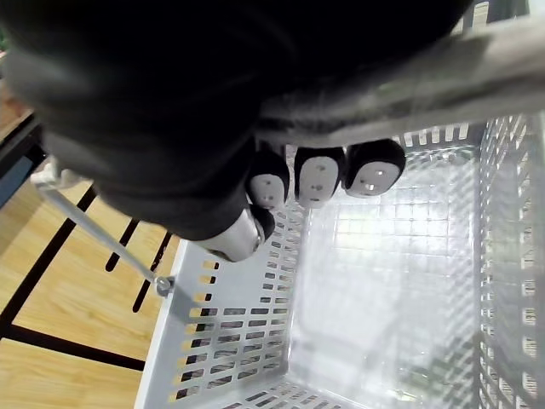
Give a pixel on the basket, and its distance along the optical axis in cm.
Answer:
[383, 256], 30.5 cm

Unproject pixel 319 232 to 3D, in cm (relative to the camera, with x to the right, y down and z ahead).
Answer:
(7.1, 2.4, 34.4)

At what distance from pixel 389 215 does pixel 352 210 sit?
0.135ft

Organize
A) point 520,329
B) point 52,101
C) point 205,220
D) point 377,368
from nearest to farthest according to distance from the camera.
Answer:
point 52,101 → point 205,220 → point 520,329 → point 377,368

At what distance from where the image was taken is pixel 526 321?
135 mm

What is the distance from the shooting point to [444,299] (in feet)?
0.862

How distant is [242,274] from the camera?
0.270 m

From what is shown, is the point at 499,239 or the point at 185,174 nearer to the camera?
the point at 185,174

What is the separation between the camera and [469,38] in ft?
0.173

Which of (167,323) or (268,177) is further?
(167,323)

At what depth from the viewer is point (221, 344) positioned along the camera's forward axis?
0.256 metres

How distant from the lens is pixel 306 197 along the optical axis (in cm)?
10.7

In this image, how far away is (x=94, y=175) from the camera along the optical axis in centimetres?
6.4

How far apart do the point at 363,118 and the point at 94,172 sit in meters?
0.069

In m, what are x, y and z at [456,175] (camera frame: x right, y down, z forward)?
(0.215, -0.043, 0.291)

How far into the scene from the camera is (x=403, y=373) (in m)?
0.262

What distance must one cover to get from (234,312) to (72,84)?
0.254 m

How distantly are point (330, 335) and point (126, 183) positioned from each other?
31.0 centimetres
